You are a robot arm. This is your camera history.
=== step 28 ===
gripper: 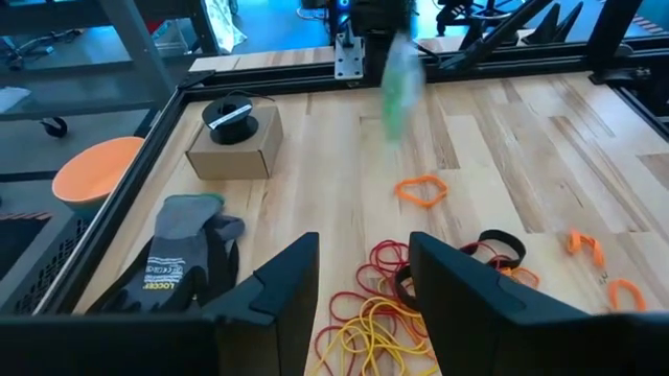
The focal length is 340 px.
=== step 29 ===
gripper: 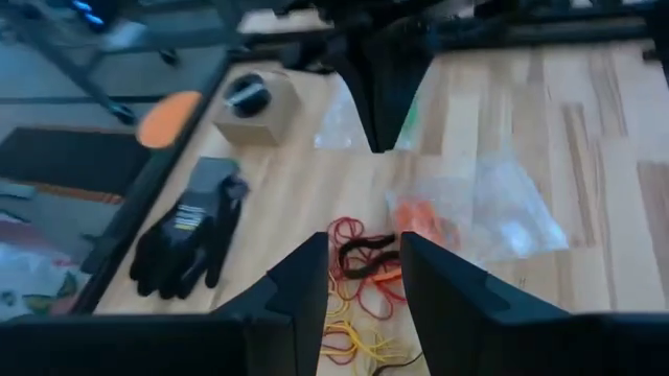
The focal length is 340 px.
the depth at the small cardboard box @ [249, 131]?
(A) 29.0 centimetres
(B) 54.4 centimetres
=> B
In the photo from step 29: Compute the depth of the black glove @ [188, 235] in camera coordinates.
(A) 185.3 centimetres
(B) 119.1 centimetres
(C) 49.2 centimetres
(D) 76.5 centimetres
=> C
